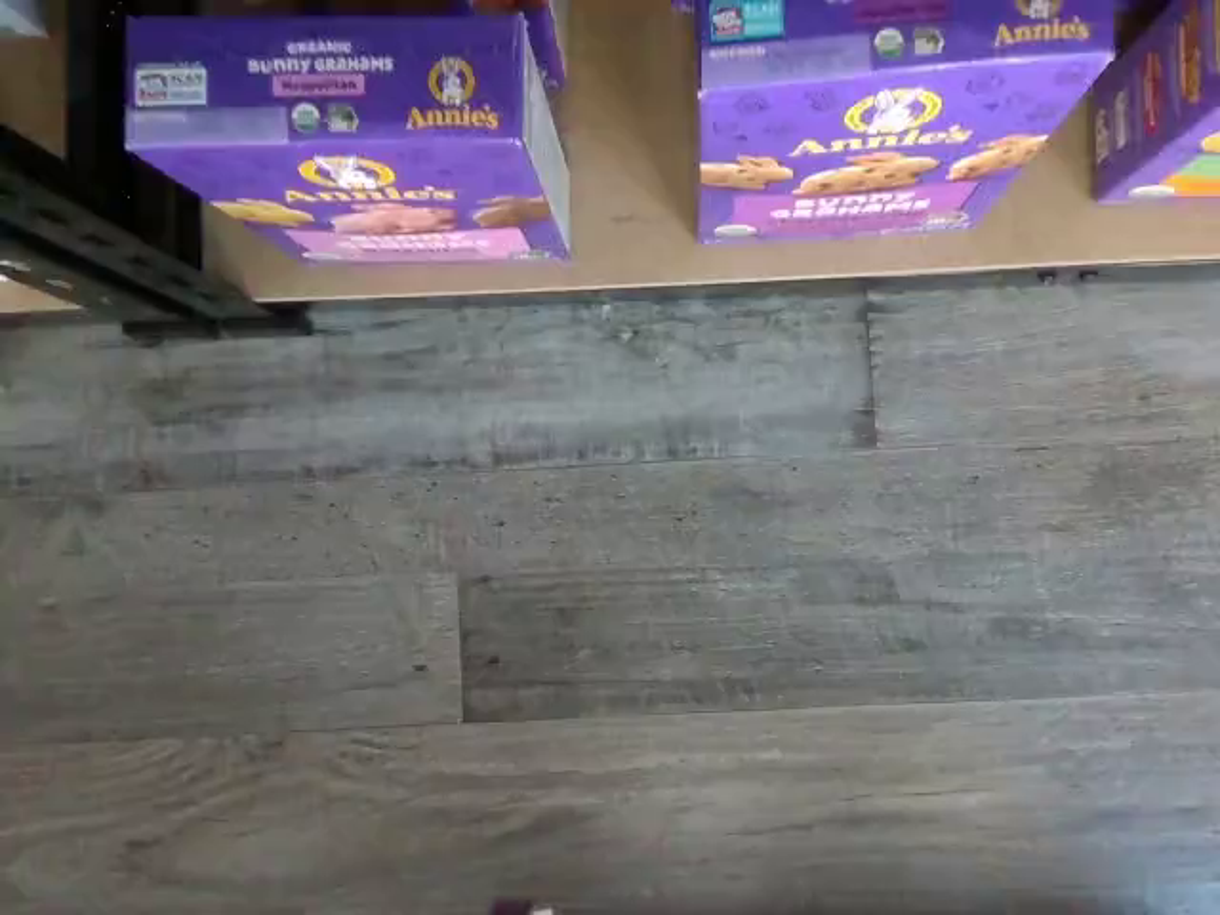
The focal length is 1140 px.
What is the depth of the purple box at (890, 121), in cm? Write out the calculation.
Actual size ≈ 13.9 cm
Endpoints: (702, 121), (1060, 121)
Size in pixels = 1060 - 702 = 358 px
Depth = focal length · actual size / size in pixels = 1140 · 13.9 / 358 = 44.3 cm
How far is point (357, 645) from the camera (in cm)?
65.4
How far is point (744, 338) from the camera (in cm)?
65.4
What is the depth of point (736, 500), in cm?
64.6
